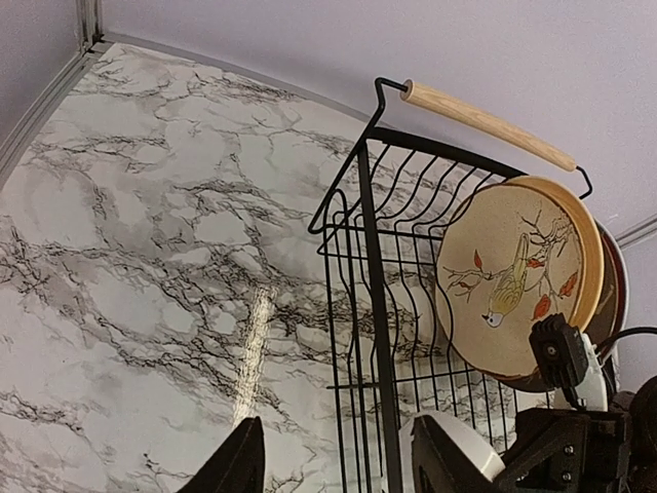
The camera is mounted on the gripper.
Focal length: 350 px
Is point <505, 355> less than 400mm from the camera? Return a boolean. -> true
Estimate how far from the lens point <37, 277> is. Reply in plain English. -> From where the picture was taken, point <37, 277> is about 249mm away.
Is the gap between the camera and point <161, 428> smaller than 150mm? Return a boolean. -> false
What's the distance to point <288, 118> from the camera position? Reply in plain English. -> The camera is separated from point <288, 118> by 442mm.
Point <569, 424> vs point <539, 91>, which is nearer the lens? Reply in plain English. -> The nearer to the camera, of point <569, 424> and point <539, 91>, is point <569, 424>.
I'd like the distance from the camera to point <326, 13>. Reply in plain English. -> The photo places point <326, 13> at a depth of 378mm.
What's the straight distance from point <539, 91> over to point <288, 118>? Reply in plain English. -> The distance of point <539, 91> from point <288, 118> is about 374mm.
